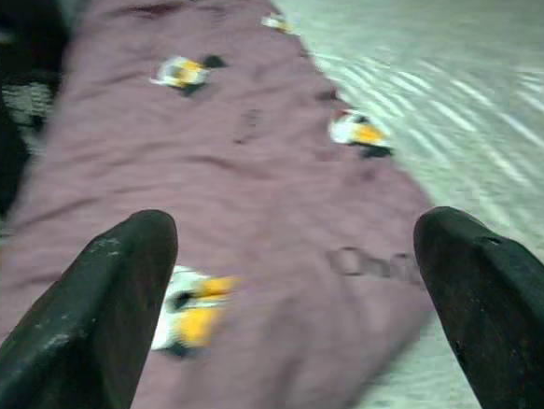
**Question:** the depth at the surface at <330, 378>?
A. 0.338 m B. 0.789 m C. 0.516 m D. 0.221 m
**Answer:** D

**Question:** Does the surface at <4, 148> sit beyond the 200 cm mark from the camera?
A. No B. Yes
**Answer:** A

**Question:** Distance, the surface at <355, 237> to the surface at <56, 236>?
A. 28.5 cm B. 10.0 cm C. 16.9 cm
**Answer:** A

